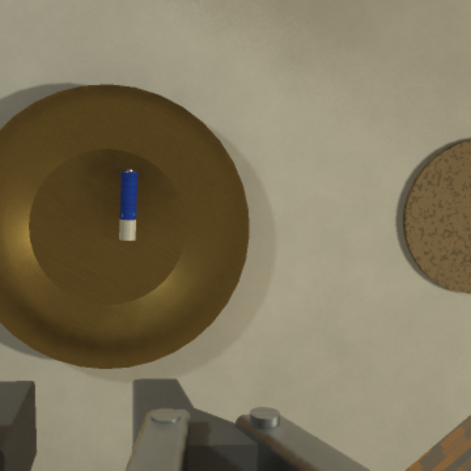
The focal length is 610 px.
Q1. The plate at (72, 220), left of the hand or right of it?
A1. Left.

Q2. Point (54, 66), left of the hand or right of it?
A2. Left.

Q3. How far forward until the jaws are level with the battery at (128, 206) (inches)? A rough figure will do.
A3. 11 in.

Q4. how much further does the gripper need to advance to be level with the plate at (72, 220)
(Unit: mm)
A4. 286 mm.

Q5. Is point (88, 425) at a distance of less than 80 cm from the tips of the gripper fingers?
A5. Yes.

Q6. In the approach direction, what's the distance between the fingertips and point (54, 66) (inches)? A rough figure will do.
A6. 11 in.

